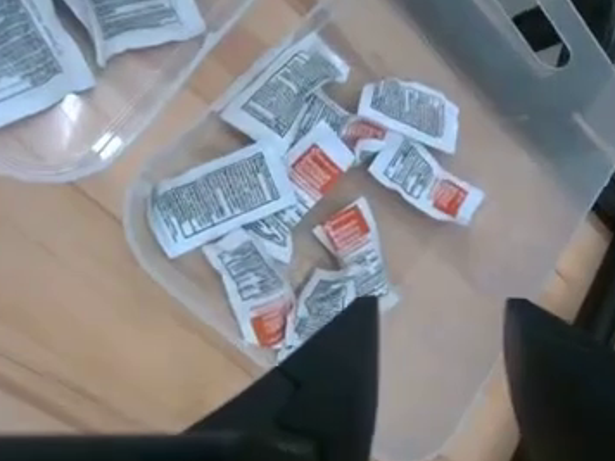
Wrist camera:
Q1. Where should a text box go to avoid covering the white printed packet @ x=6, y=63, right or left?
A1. right

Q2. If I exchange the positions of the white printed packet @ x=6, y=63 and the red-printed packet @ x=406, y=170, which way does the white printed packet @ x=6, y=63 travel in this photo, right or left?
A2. right

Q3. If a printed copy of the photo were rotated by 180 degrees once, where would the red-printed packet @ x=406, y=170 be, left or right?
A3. left

